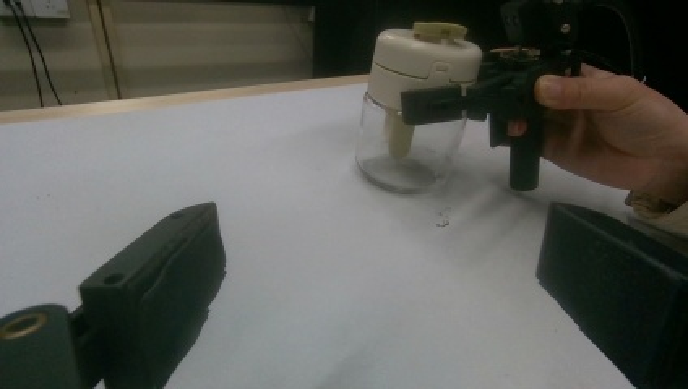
Query: Find the distance between the point at <236, 93> and the camera.
[A] 5.0 cm [B] 23.6 cm [C] 51.6 cm [D] 10.8 cm
Result: [C]
Query: How far away from the viewer does the point at <57, 265> sit?
[A] 41.3 cm [B] 18.8 cm [C] 199.6 cm [D] 90.8 cm
Result: [B]
Query: Can you tell how far the point at <44, 78> is from the camera?
[A] 113.1 cm [B] 78.3 cm
Result: [A]
Query: Which one is more in the foreground, the point at <511, 164> or the point at <239, 281>?
[A] the point at <511, 164> [B] the point at <239, 281>
Result: [B]
Query: Based on this photo, what's the distance between the point at <54, 216> and the point at <236, 93>?
[A] 6.7 cm [B] 19.8 cm [C] 11.5 cm [D] 33.9 cm
Result: [D]
Query: Judge whether the point at <202, 224> lies more than 10 cm away from the camera.
[A] Yes [B] No
Result: [B]
